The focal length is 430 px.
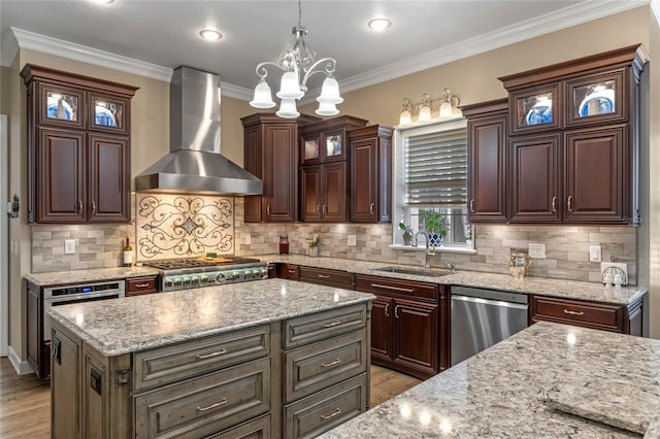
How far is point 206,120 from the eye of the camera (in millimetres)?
4949

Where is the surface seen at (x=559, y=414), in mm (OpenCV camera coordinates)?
(604, 515, 1120)

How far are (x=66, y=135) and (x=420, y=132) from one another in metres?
3.47

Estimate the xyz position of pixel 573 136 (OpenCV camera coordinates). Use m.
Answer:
(1.82, -0.62, 3.18)

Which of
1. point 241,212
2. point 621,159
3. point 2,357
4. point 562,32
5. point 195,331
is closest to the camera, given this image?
point 195,331

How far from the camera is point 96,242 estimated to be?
439cm

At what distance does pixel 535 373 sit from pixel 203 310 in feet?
5.32

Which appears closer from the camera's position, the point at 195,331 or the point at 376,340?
the point at 195,331

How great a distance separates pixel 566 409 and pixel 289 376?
1473mm

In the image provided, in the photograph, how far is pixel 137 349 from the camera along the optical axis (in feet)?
5.58

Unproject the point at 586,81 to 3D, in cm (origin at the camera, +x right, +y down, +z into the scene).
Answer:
(189, -101, 313)

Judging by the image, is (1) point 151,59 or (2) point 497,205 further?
(1) point 151,59

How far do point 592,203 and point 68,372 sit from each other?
347 cm

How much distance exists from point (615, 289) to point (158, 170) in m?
4.16

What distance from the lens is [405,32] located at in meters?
3.89

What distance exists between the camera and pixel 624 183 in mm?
2961

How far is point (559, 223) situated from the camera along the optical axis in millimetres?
3268

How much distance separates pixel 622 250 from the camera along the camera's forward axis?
10.6 ft

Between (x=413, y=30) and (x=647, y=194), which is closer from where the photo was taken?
(x=647, y=194)

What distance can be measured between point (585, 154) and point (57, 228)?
15.3 ft

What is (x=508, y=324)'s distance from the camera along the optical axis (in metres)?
3.24

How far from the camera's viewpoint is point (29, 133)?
12.5 ft

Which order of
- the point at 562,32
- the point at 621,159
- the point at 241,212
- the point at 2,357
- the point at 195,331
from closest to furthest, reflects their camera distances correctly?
the point at 195,331, the point at 621,159, the point at 562,32, the point at 2,357, the point at 241,212
